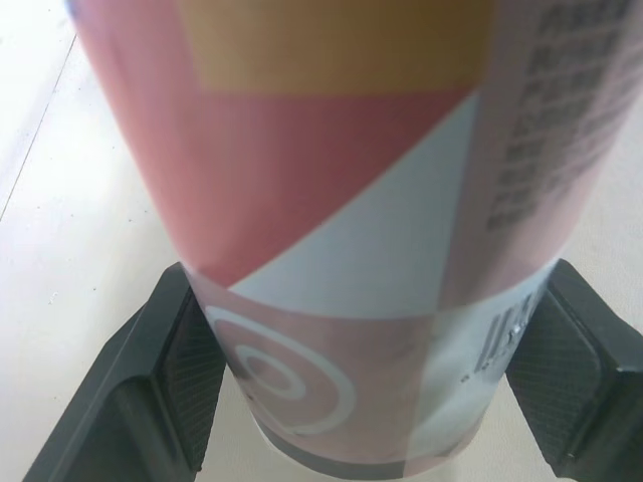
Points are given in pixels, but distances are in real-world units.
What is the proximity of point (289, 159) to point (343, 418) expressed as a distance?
1.66 inches

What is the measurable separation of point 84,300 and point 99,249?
0.062 feet

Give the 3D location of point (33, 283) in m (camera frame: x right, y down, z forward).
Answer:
(-0.103, 0.016, 0.139)

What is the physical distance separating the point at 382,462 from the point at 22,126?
0.630ft

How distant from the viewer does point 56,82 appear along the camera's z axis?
172mm

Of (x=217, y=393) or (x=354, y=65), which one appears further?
(x=217, y=393)

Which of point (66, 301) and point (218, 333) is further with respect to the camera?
point (66, 301)

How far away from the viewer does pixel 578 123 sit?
46mm

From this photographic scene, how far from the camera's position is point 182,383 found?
6.2 centimetres

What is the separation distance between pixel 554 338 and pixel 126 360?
0.07m

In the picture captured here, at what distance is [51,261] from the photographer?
141 millimetres

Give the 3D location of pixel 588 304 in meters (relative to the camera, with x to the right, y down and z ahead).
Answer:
(0.042, 0.010, 0.062)

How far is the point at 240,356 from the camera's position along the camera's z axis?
2.47 inches

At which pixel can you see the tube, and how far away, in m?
(342, 202), 0.045 m

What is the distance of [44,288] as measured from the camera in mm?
137

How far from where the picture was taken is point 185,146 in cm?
4.8

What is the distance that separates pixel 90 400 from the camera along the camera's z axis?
54mm

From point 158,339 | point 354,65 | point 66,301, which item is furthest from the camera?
point 66,301
